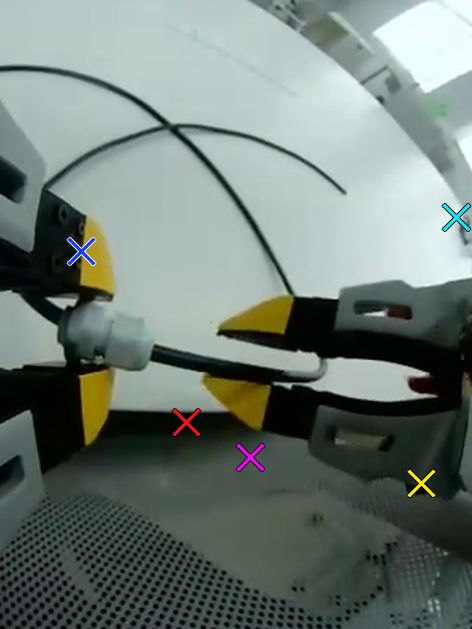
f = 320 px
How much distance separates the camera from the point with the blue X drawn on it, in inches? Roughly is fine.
3
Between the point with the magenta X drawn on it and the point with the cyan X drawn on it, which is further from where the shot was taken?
point with the cyan X drawn on it
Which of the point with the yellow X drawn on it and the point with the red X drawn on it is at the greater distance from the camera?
point with the red X drawn on it
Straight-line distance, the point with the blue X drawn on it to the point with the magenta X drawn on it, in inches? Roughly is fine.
8
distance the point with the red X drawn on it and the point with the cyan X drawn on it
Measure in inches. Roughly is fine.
65
